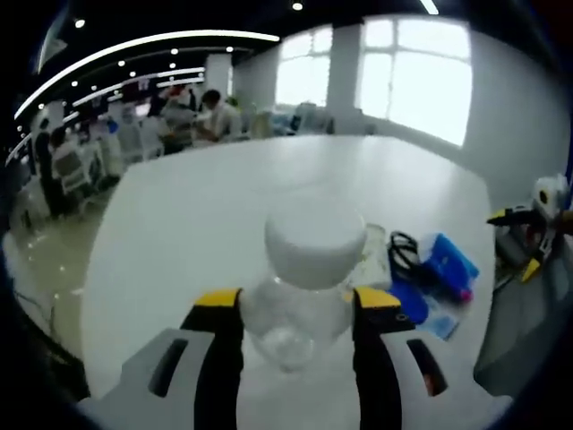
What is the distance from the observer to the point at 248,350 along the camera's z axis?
0.17 m

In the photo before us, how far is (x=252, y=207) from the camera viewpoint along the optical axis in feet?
1.38

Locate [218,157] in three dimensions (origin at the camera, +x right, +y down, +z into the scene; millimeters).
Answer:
(-316, -224, 722)

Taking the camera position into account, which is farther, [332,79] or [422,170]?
[332,79]

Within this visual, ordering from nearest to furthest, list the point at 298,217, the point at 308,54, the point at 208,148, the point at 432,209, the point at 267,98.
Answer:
the point at 298,217
the point at 432,209
the point at 208,148
the point at 308,54
the point at 267,98

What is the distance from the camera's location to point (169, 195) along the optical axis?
437mm

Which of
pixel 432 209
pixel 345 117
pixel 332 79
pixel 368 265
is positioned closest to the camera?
pixel 368 265

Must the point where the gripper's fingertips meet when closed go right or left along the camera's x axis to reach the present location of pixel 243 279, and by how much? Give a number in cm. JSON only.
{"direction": "left", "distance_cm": 7.1}

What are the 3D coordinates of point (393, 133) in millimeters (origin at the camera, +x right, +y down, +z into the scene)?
(1394, -1088, 2263)

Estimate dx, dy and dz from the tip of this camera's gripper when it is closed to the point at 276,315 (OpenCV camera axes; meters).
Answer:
(-0.006, -0.001, -0.045)

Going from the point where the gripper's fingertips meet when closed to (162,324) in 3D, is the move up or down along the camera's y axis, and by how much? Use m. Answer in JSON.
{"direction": "down", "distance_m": 0.096}

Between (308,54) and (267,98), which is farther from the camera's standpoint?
(267,98)

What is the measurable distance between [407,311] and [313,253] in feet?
0.80

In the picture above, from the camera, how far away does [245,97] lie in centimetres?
483.5

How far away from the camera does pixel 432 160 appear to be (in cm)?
119.4

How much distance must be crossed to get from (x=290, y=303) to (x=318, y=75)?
3.85 m

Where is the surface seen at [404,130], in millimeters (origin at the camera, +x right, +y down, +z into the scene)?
(1496, -1101, 2113)

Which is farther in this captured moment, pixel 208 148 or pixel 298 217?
pixel 208 148

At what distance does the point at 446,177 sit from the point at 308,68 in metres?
3.46

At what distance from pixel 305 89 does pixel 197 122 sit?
7.274 feet

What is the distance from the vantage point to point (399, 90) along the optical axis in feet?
6.30

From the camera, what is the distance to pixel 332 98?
9.080 feet

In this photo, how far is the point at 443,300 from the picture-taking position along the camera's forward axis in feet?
0.72

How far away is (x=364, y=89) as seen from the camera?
2.34 meters

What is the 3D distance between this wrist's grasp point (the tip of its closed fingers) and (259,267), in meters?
0.17

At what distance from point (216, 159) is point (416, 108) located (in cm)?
251.1

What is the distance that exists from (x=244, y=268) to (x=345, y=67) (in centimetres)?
328.0
